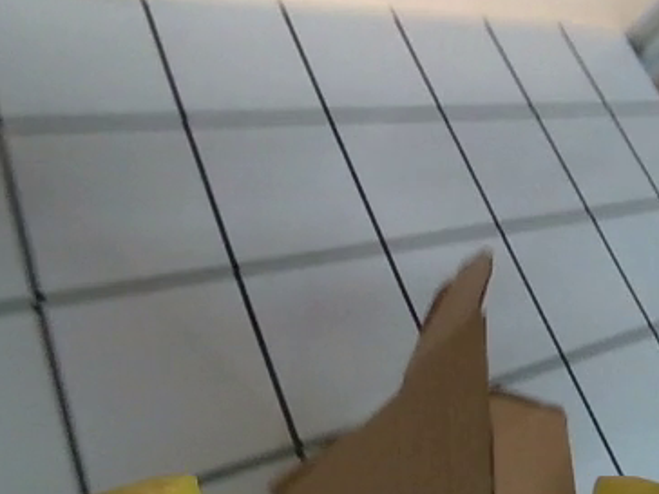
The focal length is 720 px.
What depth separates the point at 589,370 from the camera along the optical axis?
1.523 feet

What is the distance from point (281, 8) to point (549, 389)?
319mm

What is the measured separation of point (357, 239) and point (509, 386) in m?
0.129

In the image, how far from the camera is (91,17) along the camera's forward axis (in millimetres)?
435

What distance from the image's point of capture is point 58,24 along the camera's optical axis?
42.3 centimetres

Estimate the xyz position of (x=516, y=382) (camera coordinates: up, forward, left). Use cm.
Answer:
(-8.4, 43.5, -11.6)

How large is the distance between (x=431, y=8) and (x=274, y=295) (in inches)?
12.13

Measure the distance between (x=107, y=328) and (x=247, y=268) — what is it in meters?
0.081

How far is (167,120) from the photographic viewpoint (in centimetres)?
42.2

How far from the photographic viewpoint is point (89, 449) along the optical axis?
0.318m

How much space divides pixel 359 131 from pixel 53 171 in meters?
0.198

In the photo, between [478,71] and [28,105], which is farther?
[478,71]

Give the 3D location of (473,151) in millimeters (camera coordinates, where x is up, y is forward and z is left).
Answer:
(71, 525, -107)

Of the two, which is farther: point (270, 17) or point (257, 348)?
point (270, 17)

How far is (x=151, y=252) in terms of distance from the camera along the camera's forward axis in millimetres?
377

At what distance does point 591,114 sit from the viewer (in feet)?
2.022

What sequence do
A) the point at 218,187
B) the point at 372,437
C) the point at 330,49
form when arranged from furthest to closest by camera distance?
the point at 330,49
the point at 218,187
the point at 372,437

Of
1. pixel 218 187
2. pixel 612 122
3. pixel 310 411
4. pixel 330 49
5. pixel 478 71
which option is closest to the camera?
pixel 310 411

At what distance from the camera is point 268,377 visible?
369 mm

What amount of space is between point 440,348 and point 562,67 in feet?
1.675

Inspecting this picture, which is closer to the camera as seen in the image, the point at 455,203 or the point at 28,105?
the point at 28,105

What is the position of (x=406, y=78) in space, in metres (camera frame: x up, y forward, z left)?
(0.126, 0.532, -0.058)

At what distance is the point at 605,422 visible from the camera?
448 millimetres
